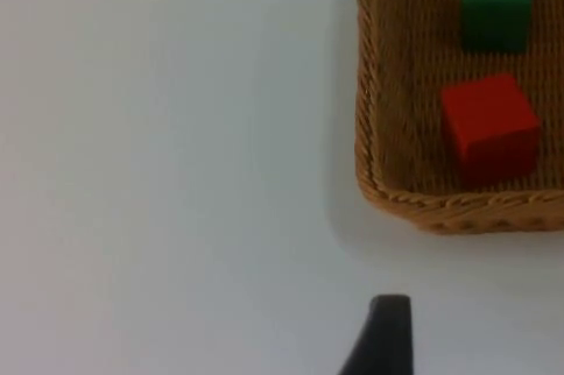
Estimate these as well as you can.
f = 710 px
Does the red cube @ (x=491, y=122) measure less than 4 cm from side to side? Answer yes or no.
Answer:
No
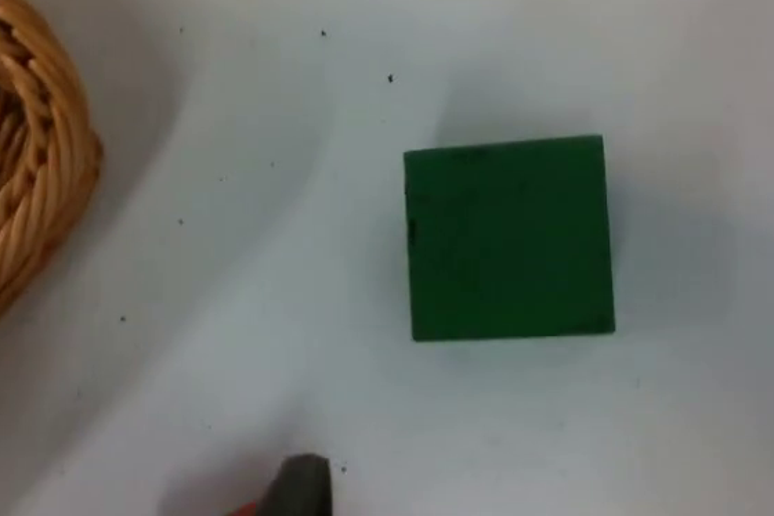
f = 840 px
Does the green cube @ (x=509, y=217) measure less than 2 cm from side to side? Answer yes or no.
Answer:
No
